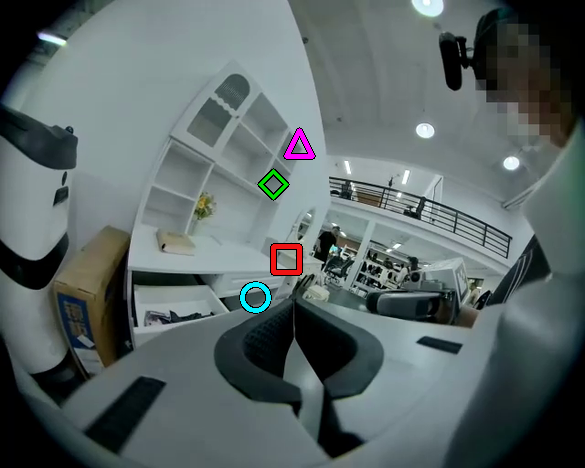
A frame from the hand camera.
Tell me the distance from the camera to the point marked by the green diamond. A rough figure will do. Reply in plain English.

Looks like 142 cm.

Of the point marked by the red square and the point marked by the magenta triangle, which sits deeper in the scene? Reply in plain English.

Looks like the point marked by the red square.

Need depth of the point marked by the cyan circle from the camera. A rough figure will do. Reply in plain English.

Close to 133 cm.

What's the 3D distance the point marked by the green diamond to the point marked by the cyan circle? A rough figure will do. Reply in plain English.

Roughly 121 cm.

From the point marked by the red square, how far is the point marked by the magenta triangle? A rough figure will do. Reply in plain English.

150 cm or so.

